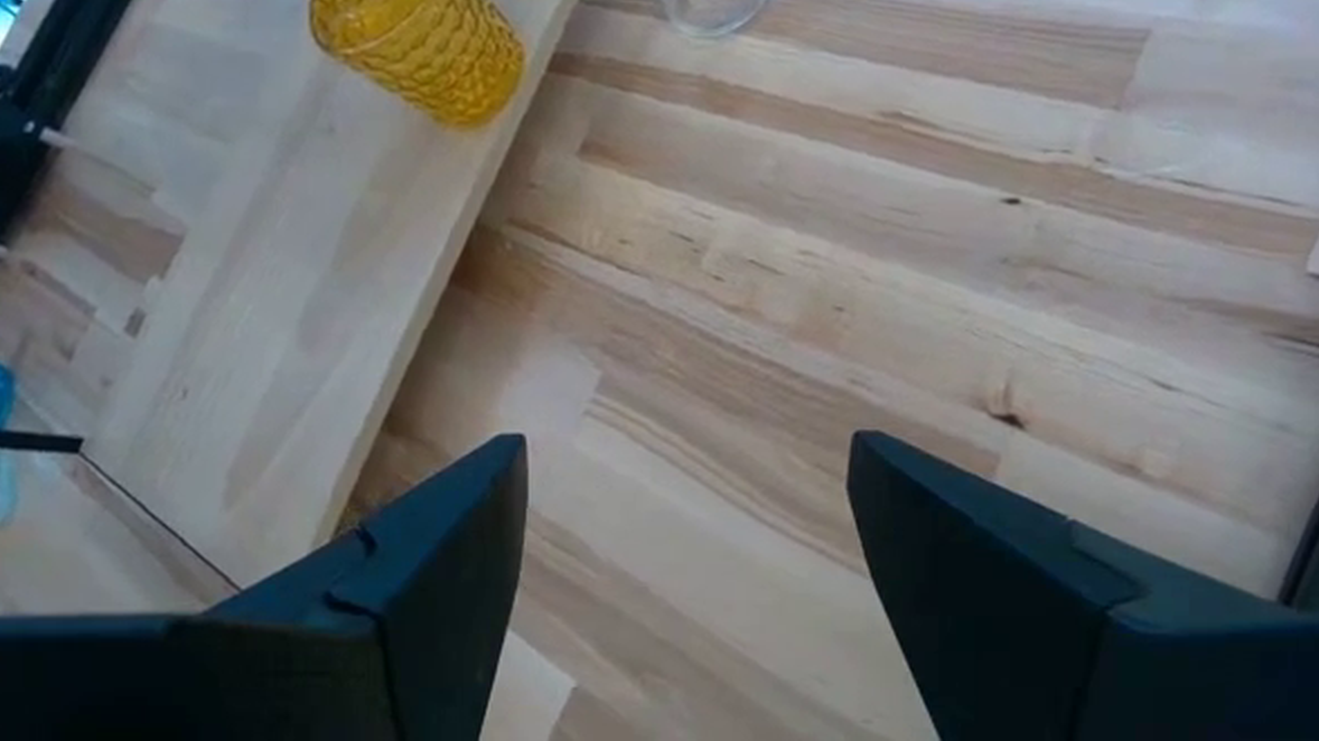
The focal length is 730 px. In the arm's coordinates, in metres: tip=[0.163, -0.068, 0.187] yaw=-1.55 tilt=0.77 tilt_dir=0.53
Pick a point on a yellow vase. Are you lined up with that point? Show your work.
Yellow vase: pixel (408, 23)
Going straight down, the gripper lands at: (881, 523)
Error right in the picture ≈ -0.151 m
Error up in the picture ≈ 0.197 m
Picture right, in the arm's axes = (cos(yaw), sin(yaw)) = (cos(-1.55), sin(-1.55)) = (0.021, -1.000)
Picture up, in the arm's axes = (-sin(yaw), cos(yaw)) = (1.000, 0.021)
Move = error right * picture right + error up * picture up = -0.151 * (0.021, -1.000) + 0.197 * (1.000, 0.021) = (0.194, 0.155) m
New position = tip + move = (0.163, -0.068) + (0.194, 0.155) = (0.357, 0.087) m
Distance to move = sqrt(0.194^2 + 0.155^2) = 0.248 m
Lined up (within 0.02 m)? 0.248 >= 0.02, so no
